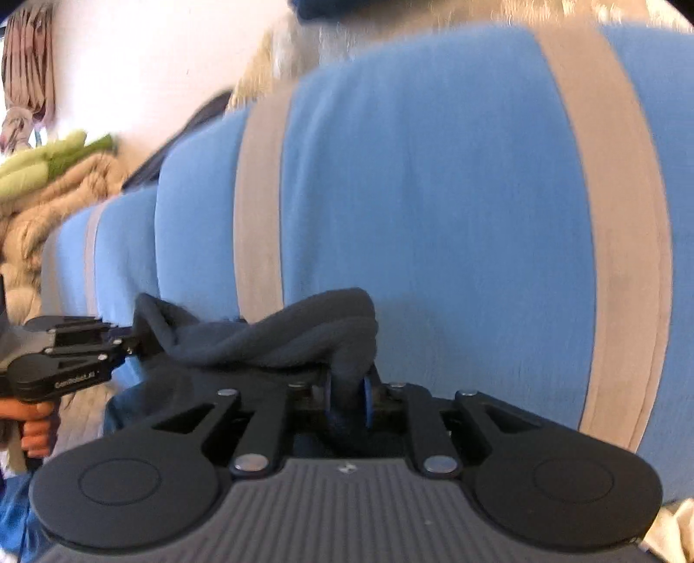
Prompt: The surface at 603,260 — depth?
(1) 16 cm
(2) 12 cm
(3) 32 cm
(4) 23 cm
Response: 2

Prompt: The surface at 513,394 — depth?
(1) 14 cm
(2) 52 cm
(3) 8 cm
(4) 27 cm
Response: 1

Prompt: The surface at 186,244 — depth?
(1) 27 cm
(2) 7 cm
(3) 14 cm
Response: 1

